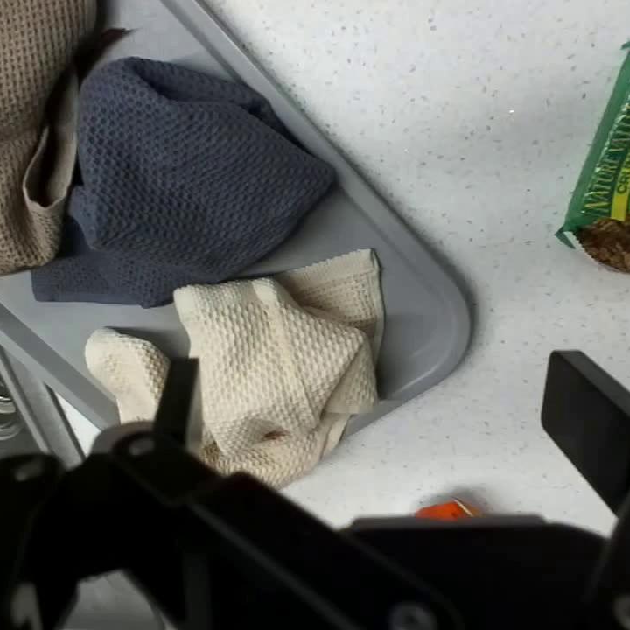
Prompt: Is the dark blue cloth at [199, 189] too wide for gripper fingers that max out at 30 cm? Write 1 for yes and 0 for no.
Response: 0

Prompt: left or right: which way does the grey tray at [43, 331] go to reach the dark blue cloth at [199, 189]?
Response: right

Prompt: Given the dark blue cloth at [199, 189], is the grey tray at [43, 331] down or up from it in the picture?
Response: down

Prompt: How must the dark blue cloth at [199, 189] translate in the camera frame (left/right, up/down, forward/back) to arrive where the cream cloth at [284, 331] is?
Response: 5.1 cm right, then 8.3 cm down, then 3.5 cm forward

